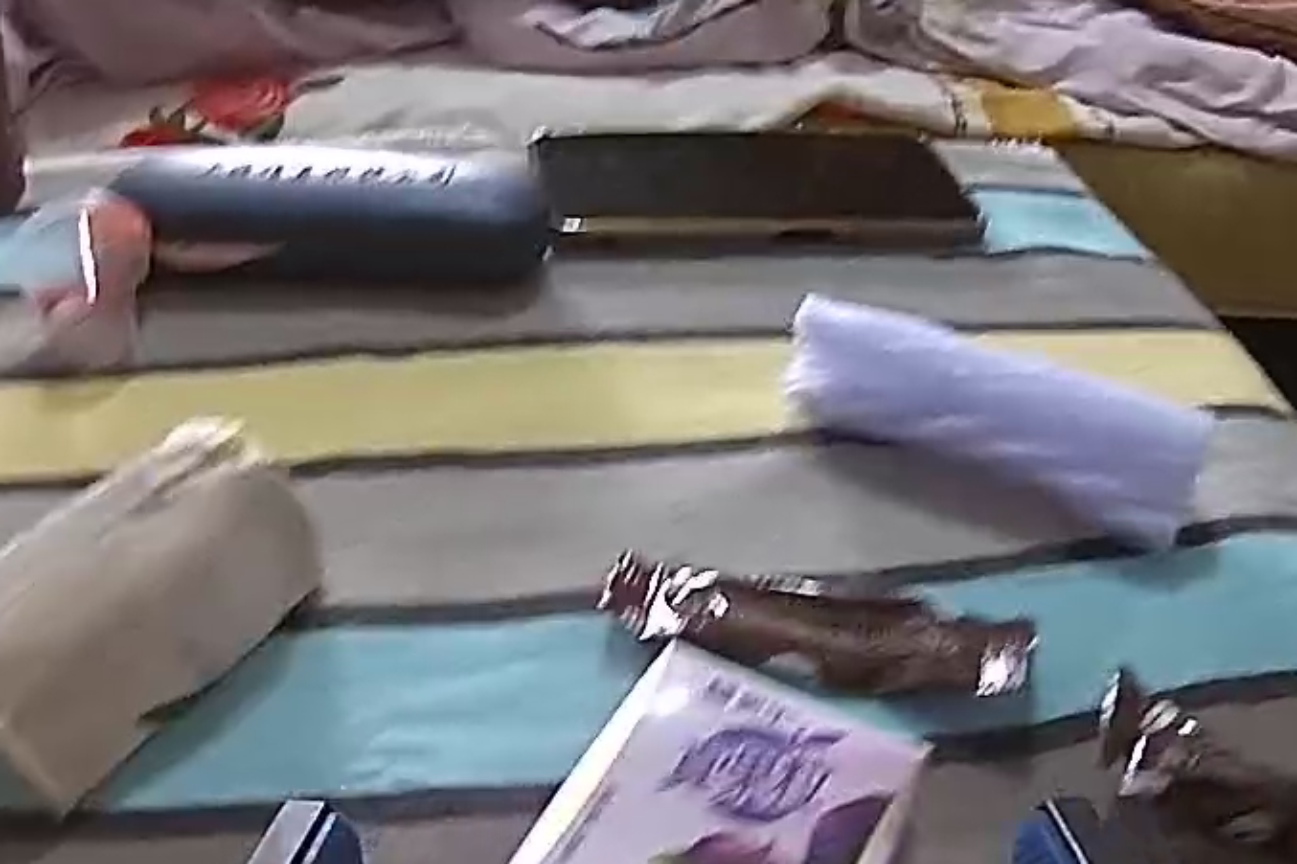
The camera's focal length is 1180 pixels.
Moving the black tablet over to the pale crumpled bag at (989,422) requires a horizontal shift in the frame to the right.
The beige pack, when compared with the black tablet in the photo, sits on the left.
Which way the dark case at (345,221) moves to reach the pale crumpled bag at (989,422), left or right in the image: right.
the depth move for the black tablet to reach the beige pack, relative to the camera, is closer
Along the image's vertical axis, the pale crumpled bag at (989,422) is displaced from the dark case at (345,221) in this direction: down.
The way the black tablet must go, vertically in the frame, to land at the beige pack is down.
